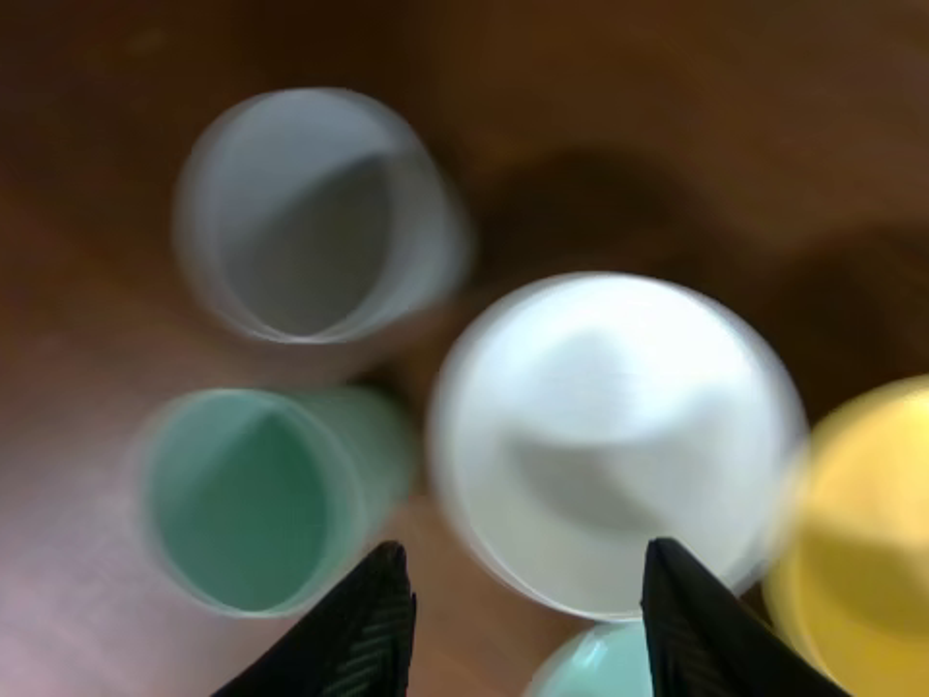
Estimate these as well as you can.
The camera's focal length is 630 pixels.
Is the teal cup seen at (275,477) more or less of a hazard to an arm working on the left side of the view than to one on the right? Answer: more
If arms enter from the left and right edges of the photo and the nearer arm always does the grasp, should the left arm take the teal cup? Answer: yes
